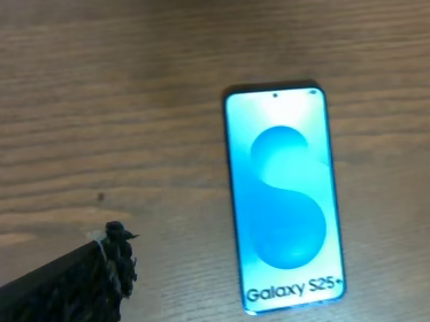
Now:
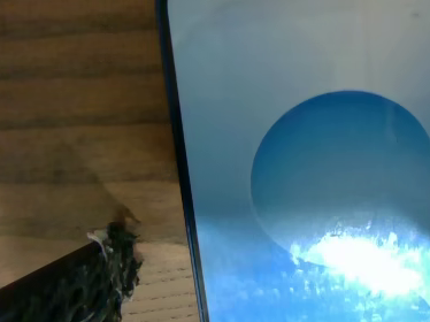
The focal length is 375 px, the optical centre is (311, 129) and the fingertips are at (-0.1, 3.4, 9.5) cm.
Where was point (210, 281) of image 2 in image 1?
[238, 193]
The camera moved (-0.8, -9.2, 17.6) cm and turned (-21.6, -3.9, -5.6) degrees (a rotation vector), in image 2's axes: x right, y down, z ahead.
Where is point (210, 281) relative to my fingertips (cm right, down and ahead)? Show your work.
Same point in image 1: (238, 193)
Lens distortion: small
With the camera's turn undone = (238, 193) rotated by (21.6, 3.9, 5.6) degrees = (265, 44)
Parallax in y = 44 - 281 = -237 px
Pixels from centre = 44 - 129 = -85 px
Depth = (focal length * move down - pixels from centre * move ahead) / parallax = (375 * (-9.2) - (-85) * 17.6) / (-237) = (-3450 - (-1496)) / (-237) = -1954 / (-237) = 8.2 cm
Right of the camera = (x - centre x) * depth / focal length = (210 - 311) * 8.2 / 375 = -2.2 cm
Down from the camera = (y - centre y) * depth / focal length = (281 - 129) * 8.2 / 375 = 3.3 cm
From the fingertips = (right, down, depth) - fingertips = (-2.2, 3.3, 8.2) - (-0.1, 3.4, 9.5) = (-2.1, -0.1, -1.3) cm
Is that point where the fingertips would close? maybe
